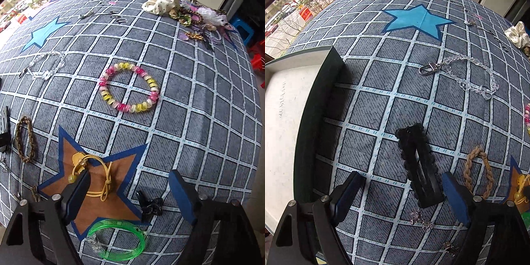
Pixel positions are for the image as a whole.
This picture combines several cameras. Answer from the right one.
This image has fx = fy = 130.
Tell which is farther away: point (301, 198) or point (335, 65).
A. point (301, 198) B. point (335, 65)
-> B.
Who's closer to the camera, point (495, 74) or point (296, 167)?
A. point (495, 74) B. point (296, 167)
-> B.
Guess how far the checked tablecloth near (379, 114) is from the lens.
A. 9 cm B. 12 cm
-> B.
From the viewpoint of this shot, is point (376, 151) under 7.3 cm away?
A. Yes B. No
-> B.
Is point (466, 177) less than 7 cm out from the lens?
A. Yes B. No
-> B.
